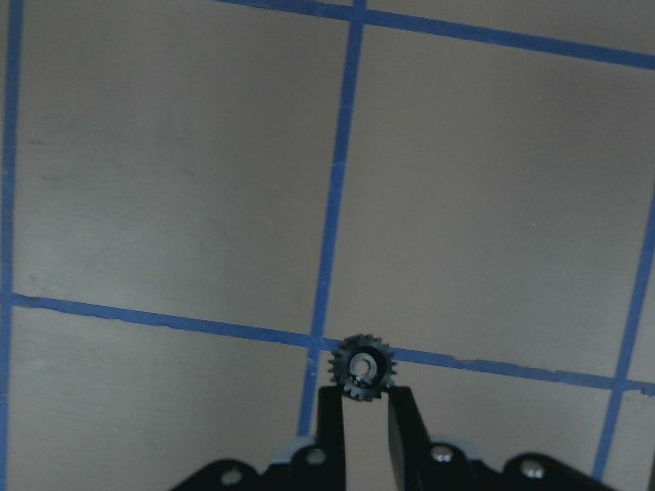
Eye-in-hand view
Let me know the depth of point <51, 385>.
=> 14.7 inches
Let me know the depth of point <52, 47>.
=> 13.2 inches
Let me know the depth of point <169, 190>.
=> 13.8 inches
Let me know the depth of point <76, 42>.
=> 13.1 inches
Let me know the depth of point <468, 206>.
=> 13.8 inches
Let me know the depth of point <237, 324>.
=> 14.3 inches
